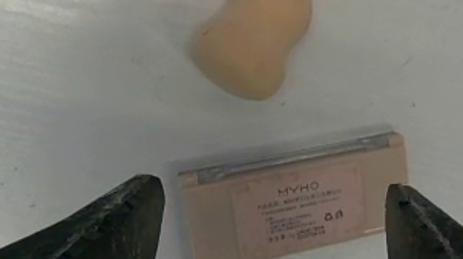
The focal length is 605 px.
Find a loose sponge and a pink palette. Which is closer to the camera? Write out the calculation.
Loose sponge: pixel (252, 32), depth ≈ 23.0 cm
Pink palette: pixel (292, 201), depth ≈ 26.8 cm
Comparison: 23.0 < 26.8
Answer: loose sponge
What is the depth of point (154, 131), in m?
0.25
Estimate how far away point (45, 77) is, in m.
0.24
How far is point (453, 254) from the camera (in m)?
0.10
